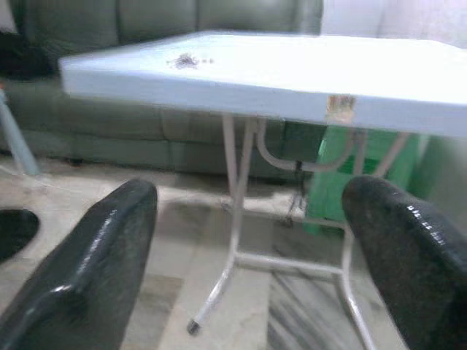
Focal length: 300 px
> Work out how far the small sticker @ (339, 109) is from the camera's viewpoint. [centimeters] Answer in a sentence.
The camera sees the small sticker @ (339, 109) at a depth of 34.9 centimeters.
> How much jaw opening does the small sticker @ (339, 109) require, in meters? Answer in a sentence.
A grasp on the small sticker @ (339, 109) requires a jaw opening of about 0.030 meters.
